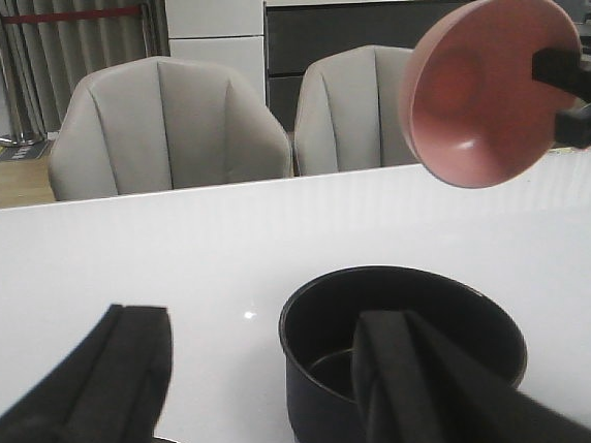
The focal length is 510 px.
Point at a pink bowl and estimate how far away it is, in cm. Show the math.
Position in the image: (477, 92)
Edge pixels: (401, 93), (567, 93)
Span in pixels = 567 − 401 = 166 px
Actual span ≈ 12.2 cm
Depth = focal length × actual span / span in pixels = 510 × 12.2 / 166 = 37.5 cm
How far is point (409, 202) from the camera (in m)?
0.77
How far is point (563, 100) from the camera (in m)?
0.37
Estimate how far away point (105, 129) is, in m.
1.01
